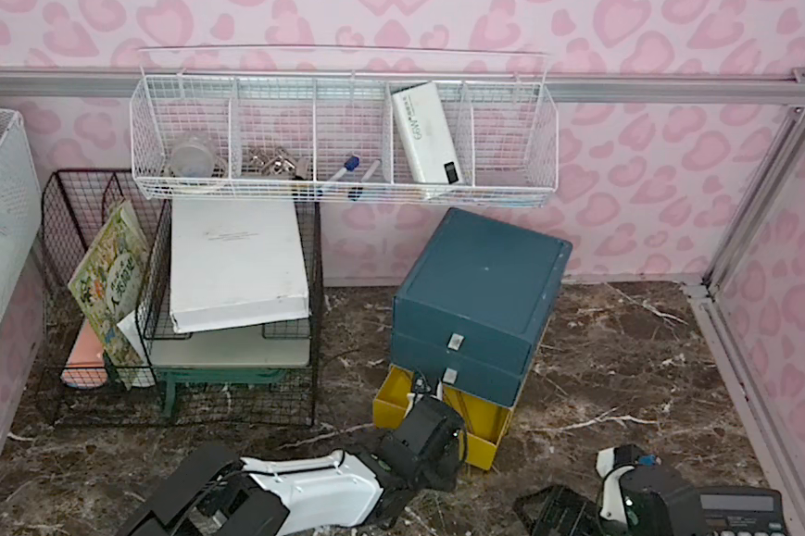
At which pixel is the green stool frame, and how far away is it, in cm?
(169, 378), 97.7 cm
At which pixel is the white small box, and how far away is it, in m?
(433, 154), 0.939 m
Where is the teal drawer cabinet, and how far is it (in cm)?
(486, 289), 91.5 cm
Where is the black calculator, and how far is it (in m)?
(755, 521), 0.913 m
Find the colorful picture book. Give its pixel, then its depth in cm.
(111, 288), 101.0 cm
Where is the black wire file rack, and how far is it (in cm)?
(169, 310), 86.4 cm
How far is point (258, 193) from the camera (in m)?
1.048
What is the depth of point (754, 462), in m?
1.007
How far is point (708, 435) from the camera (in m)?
1.030
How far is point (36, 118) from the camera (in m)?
1.029
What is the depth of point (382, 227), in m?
1.175
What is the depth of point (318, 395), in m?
1.072
